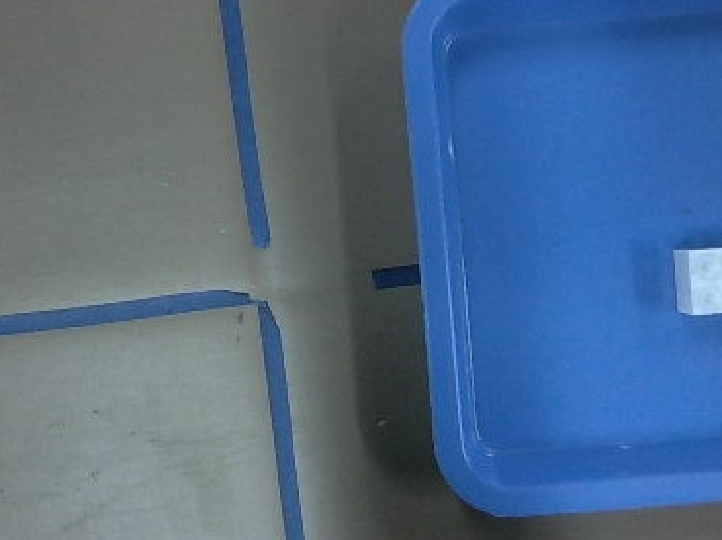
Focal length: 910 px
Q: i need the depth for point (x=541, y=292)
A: 18.6in
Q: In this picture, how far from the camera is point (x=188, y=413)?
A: 18.6in
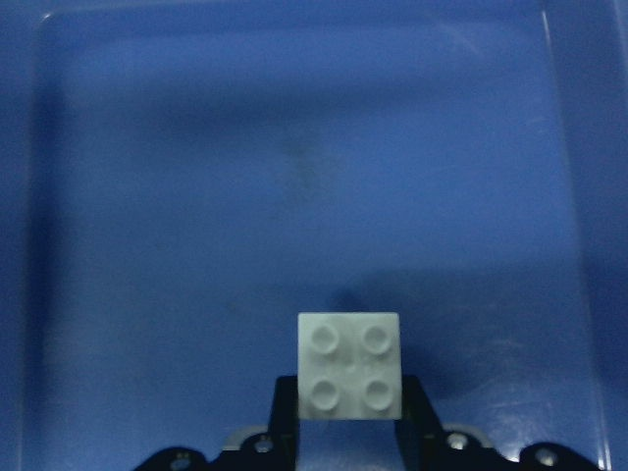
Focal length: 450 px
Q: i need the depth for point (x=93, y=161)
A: 7.1in
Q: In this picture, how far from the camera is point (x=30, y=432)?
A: 6.5in
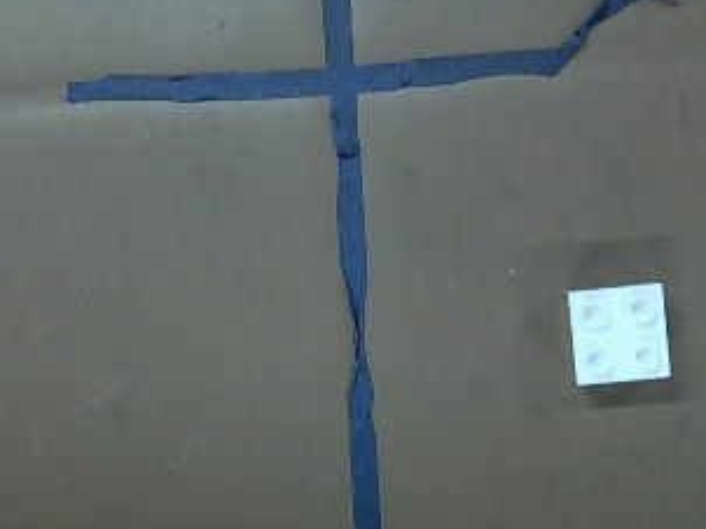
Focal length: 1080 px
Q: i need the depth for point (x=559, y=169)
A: 15.0in
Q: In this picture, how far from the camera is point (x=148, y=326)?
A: 16.1in
